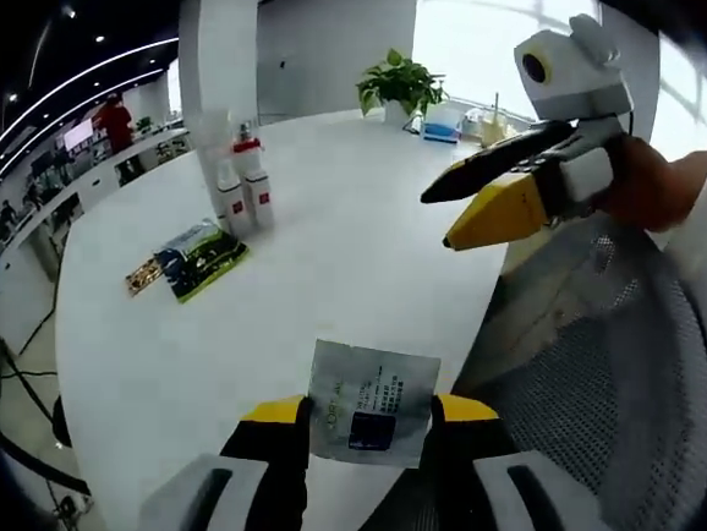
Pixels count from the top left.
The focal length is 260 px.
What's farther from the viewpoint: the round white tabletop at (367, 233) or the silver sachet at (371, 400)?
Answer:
That's the round white tabletop.
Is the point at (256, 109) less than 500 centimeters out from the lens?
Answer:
yes
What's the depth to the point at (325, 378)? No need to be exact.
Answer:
It's about 11 centimeters away.
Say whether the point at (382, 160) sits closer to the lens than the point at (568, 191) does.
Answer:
no
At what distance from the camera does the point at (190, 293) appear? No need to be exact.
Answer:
Maybe 26 centimeters.
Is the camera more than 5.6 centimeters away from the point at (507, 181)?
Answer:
yes
